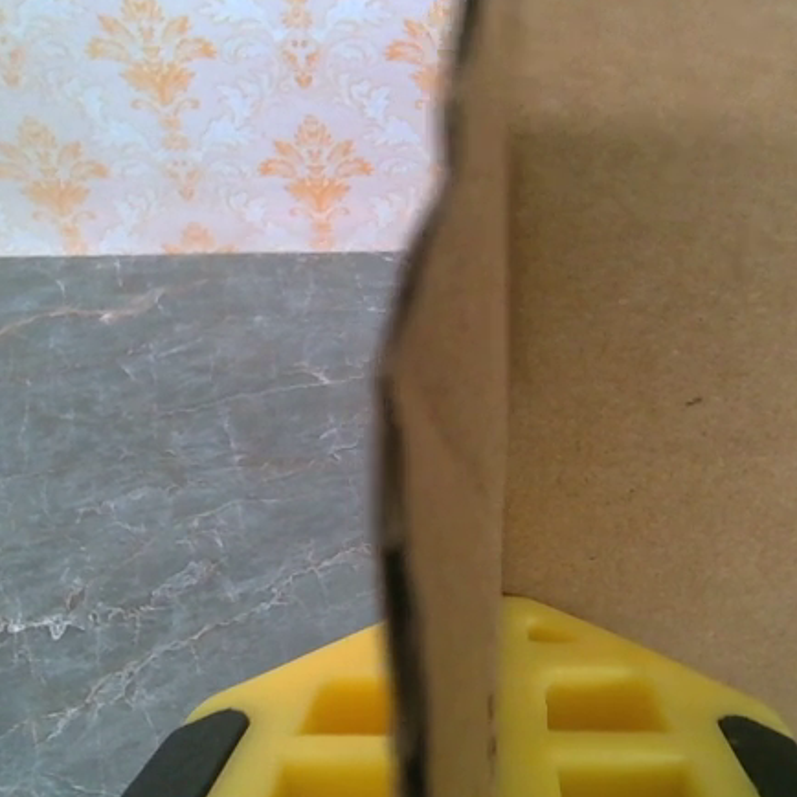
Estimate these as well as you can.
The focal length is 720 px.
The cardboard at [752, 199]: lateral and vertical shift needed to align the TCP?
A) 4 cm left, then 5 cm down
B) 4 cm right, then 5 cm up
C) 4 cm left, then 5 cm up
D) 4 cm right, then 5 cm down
B
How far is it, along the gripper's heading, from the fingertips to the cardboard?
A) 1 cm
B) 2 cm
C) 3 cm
C
